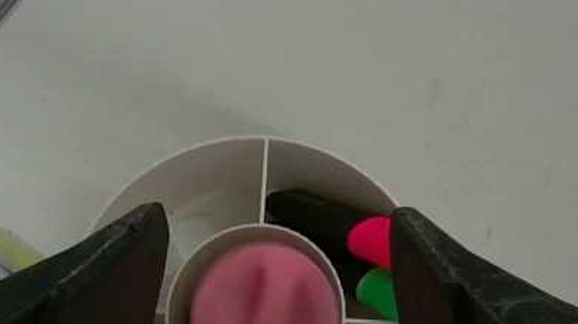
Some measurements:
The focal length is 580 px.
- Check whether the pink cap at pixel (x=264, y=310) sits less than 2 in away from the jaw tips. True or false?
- True
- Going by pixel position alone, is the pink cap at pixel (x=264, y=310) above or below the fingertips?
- Below
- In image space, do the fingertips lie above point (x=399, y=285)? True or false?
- True
